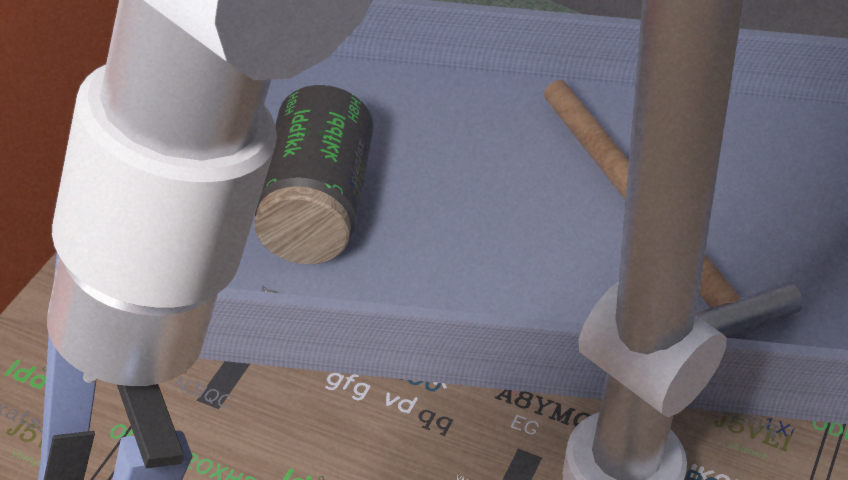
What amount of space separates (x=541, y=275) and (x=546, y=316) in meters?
0.046

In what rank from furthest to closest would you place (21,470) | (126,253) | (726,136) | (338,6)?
(726,136)
(21,470)
(126,253)
(338,6)

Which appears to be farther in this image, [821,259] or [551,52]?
[551,52]

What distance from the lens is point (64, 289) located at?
0.507m

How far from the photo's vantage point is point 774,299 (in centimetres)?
120.2

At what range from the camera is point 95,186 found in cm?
46.6

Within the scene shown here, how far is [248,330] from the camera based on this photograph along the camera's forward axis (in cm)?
114.1

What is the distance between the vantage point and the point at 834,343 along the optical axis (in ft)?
3.953

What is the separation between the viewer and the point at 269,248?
1.228 m

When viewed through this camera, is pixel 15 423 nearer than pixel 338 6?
No

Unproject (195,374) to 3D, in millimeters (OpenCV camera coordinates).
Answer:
(-179, 106, 1160)

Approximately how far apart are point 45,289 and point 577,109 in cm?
50.3

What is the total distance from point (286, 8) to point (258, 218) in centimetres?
79.3

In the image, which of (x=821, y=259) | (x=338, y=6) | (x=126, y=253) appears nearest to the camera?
(x=338, y=6)

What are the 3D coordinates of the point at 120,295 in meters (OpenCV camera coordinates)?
(-0.100, 0.018, 0.487)

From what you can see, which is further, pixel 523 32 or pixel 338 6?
pixel 523 32

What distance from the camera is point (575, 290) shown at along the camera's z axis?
4.052ft

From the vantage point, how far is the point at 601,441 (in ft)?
3.449

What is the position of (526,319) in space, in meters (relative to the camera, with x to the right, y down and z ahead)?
(0.077, 0.060, 1.113)

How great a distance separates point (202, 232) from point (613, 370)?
0.552 metres

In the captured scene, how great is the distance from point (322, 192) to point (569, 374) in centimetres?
24.7

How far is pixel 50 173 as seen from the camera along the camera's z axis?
5.504 feet

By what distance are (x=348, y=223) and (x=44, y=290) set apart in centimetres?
25.7
